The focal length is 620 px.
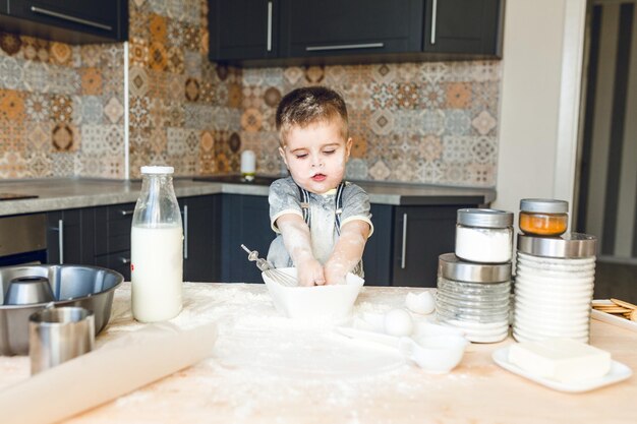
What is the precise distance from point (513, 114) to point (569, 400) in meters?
2.48

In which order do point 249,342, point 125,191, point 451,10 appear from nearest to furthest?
point 249,342
point 125,191
point 451,10

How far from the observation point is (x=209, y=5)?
3.40m

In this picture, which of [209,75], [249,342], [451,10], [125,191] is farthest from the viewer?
[209,75]

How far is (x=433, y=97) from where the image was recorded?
10.5ft

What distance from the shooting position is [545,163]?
2.98 metres

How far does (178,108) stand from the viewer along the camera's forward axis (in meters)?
3.23

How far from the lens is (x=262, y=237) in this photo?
291 centimetres

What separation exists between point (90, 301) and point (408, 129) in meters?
2.58

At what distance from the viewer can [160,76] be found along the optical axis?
3.08 metres

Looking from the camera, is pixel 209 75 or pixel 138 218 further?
pixel 209 75

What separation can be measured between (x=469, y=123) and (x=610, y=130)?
3.22 m

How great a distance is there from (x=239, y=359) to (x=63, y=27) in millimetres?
2098

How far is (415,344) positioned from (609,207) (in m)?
5.63

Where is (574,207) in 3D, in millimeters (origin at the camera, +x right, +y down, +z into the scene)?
(1271, -20, 3094)

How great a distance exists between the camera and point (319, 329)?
0.97 metres

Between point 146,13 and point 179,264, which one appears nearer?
point 179,264

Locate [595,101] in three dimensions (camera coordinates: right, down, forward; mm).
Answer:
(2550, -1020, 5727)

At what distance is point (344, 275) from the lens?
1151mm

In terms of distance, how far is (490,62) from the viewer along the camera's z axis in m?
3.06

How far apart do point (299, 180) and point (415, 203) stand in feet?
4.14

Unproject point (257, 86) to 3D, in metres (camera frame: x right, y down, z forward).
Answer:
(-0.35, -0.73, 3.64)
